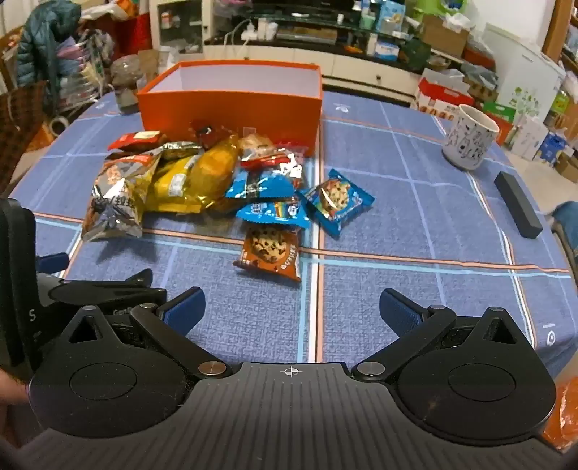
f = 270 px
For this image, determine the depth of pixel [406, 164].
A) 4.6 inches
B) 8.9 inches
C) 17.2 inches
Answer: C
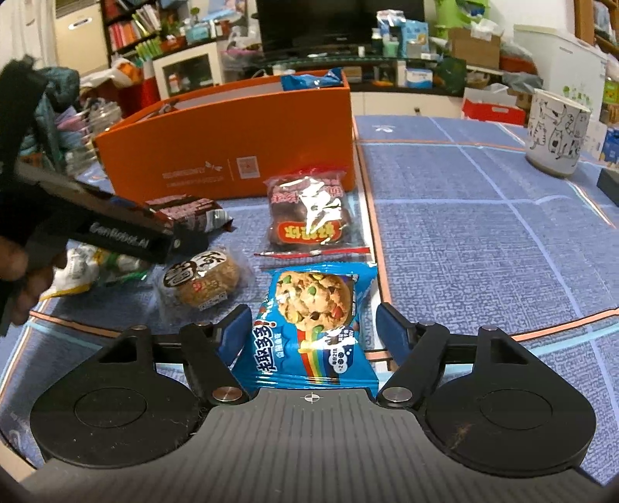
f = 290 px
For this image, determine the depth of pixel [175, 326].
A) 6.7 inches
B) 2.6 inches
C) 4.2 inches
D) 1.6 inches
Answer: A
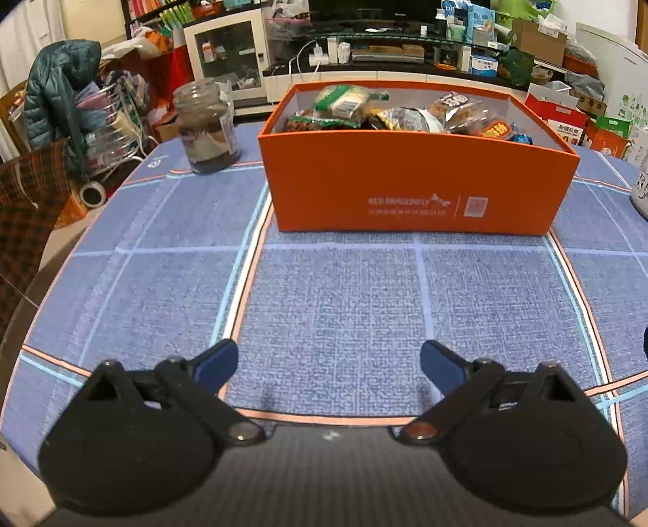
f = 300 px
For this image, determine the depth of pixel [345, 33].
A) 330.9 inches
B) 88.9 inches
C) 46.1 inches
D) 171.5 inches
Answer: C
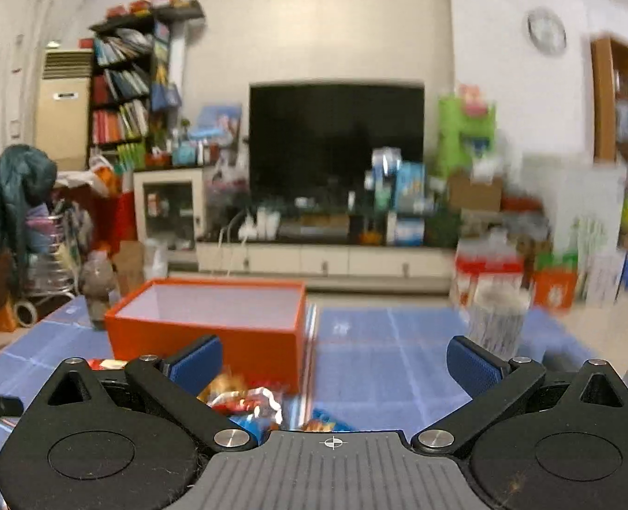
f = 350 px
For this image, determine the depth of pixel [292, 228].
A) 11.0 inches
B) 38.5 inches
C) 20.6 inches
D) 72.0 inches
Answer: D
